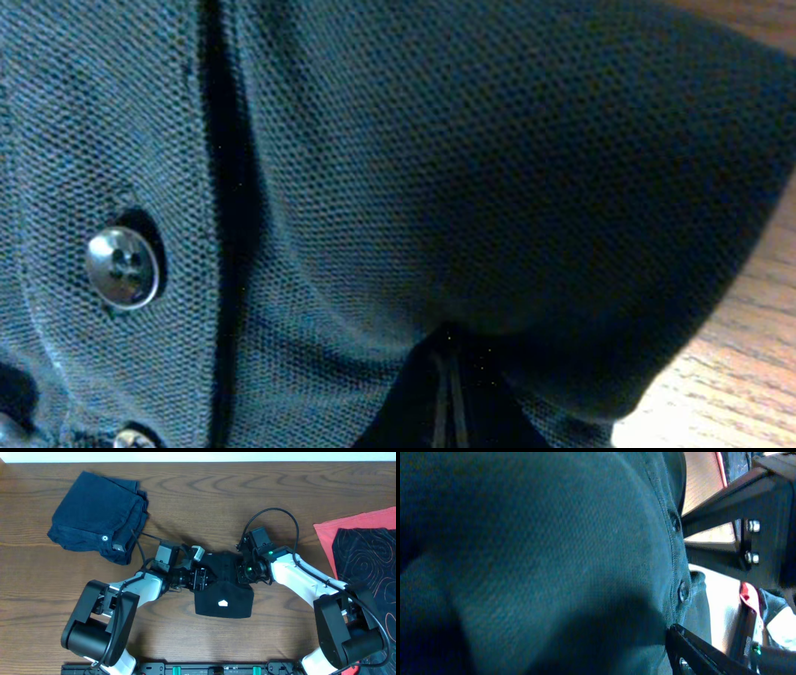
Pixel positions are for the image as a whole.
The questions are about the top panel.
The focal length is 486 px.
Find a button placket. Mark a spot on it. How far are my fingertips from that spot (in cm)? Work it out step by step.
Where the fingertips would meet: at (444, 361), depth ≈ 9.5 cm
Button placket: at (123, 264), depth ≈ 8.8 cm
Ahead = object depth - fingertip depth = 8.8 - 9.5 = -0.7 cm
Right of the fingertips ≈ -5.9 cm
Down from the fingertips ≈ -2.0 cm
Total distance = √(ahead² + right² + down²) = √((-0.7)² + (-5.9)² + (-2.0)²) = 6.3 cm
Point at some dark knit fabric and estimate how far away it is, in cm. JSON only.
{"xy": [421, 110], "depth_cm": 6.8}
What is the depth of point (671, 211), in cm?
6.8
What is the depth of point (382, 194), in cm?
7.3
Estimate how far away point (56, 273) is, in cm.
9.2
